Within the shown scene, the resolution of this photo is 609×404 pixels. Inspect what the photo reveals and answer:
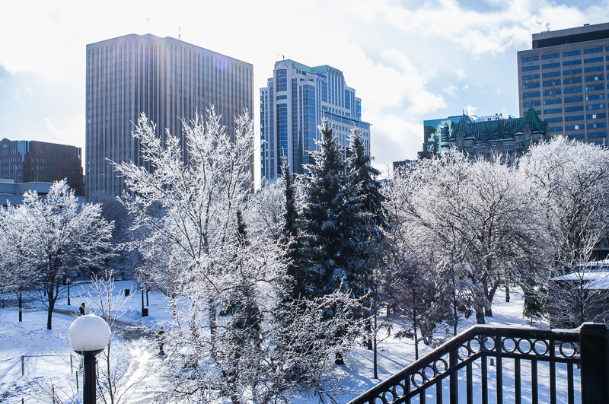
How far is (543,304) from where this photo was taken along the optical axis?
21453 millimetres

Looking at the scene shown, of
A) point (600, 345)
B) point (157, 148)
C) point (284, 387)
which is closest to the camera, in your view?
point (600, 345)

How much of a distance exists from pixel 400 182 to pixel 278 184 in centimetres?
2955

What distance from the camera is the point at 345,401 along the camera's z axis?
14555 millimetres

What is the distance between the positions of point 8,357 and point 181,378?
16064mm

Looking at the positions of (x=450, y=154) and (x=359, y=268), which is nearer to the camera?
(x=359, y=268)

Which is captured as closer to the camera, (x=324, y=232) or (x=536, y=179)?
(x=324, y=232)

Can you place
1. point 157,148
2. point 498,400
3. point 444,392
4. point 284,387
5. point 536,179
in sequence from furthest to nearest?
1. point 536,179
2. point 157,148
3. point 444,392
4. point 284,387
5. point 498,400

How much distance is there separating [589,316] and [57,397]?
16.9m

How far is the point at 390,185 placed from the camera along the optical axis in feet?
104

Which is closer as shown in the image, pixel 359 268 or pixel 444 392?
pixel 444 392

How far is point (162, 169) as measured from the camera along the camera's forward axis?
1734 centimetres

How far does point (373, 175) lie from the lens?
24.8 meters

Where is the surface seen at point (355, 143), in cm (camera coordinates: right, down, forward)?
(300, -348, 2489)

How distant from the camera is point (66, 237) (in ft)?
86.5

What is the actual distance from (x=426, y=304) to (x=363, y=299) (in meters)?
3.26

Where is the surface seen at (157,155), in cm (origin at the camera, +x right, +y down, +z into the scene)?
(-756, -238, 2152)

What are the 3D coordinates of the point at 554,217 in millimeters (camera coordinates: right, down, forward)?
(14145, 861, 23719)

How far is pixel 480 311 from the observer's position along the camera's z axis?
18391mm

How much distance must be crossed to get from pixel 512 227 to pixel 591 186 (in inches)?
327

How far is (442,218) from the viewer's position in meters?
21.1

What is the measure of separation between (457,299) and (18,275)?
2604cm

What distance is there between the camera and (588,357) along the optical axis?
326 cm
